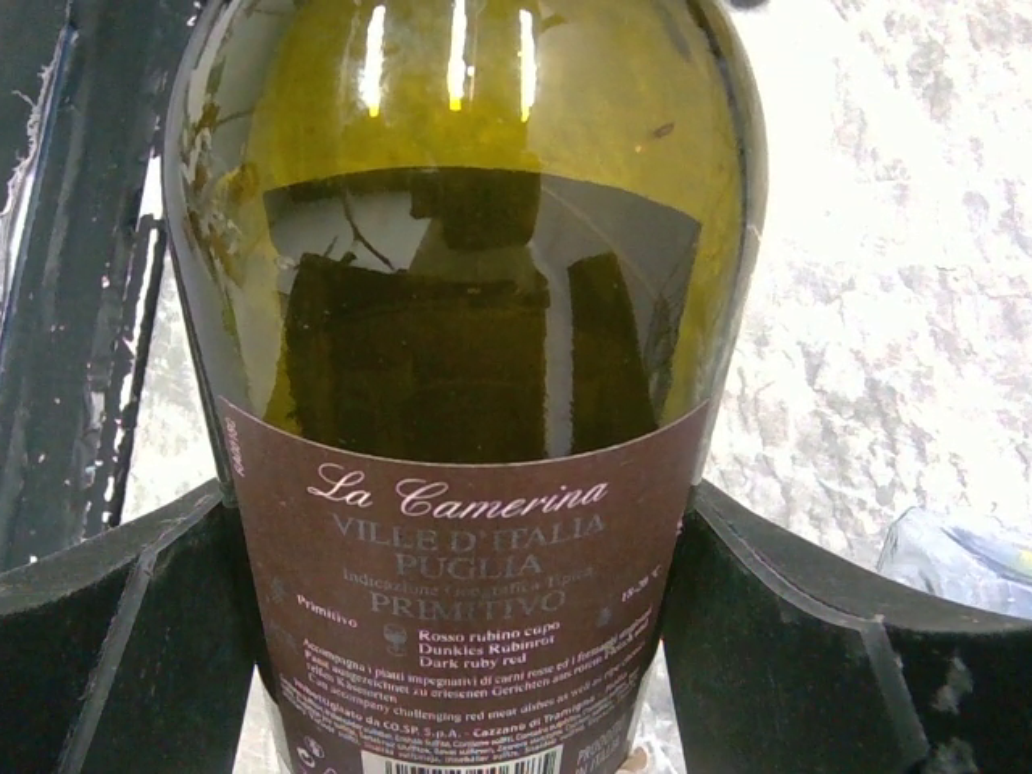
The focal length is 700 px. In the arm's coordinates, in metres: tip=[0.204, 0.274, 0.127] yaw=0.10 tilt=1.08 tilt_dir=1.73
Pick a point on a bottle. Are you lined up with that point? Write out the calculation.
Bottle: pixel (463, 170)
Spot straight below the gripper: (466, 471)
Offset right in the image ≈ 0.013 m
Offset up in the image ≈ 0.019 m
Image right, in the arm's axes = (cos(yaw), sin(yaw)) = (cos(0.10), sin(0.10)) = (0.995, 0.100)
Image up, in the arm's axes = (-sin(yaw), cos(yaw)) = (-0.100, 0.995)
Move = offset right × image right + offset up × image up = 0.013 × (0.995, 0.100) + 0.019 × (-0.100, 0.995) = (0.011, 0.020) m
New position = tip + move = (0.204, 0.274) + (0.011, 0.020) = (0.215, 0.294) m
Distance to move = √(0.011² + 0.020²) = 0.023 m
Lined up (within 0.02 m)? 0.023 ≥ 0.02, so no
